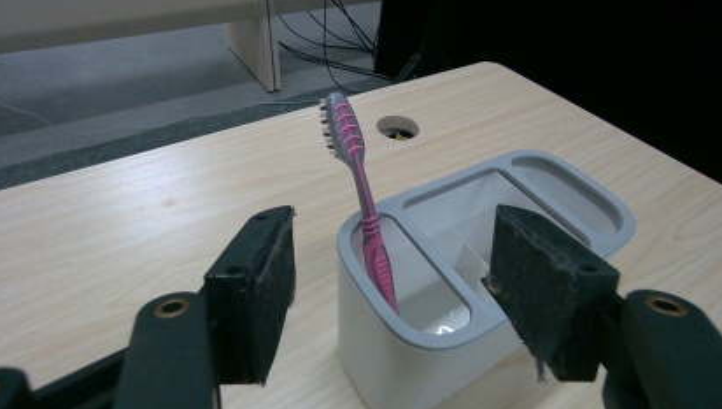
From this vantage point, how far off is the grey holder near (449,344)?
5 in.
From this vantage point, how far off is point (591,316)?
3 in.
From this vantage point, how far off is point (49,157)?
51 in.
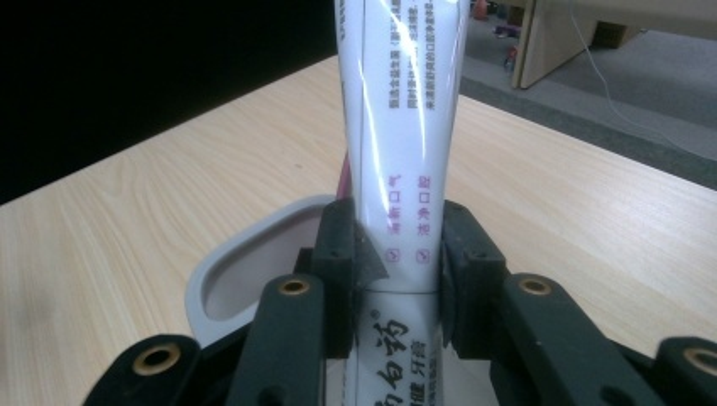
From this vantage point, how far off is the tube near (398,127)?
3 in.
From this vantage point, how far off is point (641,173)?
12 in.
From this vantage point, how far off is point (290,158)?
15 in.
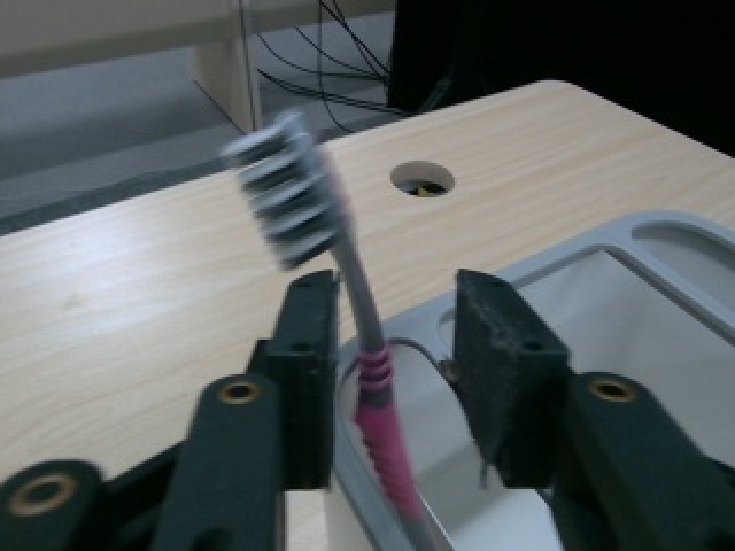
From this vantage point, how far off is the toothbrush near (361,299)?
4 in.
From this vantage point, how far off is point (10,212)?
52 in.
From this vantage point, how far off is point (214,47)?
64 in.
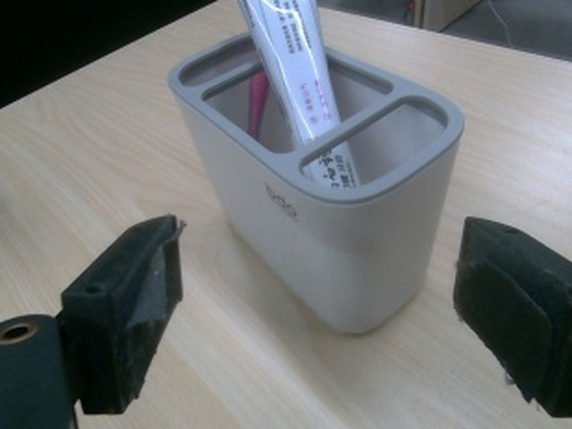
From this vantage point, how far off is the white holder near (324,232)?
6 in.
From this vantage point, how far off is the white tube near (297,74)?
8 in.
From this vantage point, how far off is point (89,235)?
12 in.
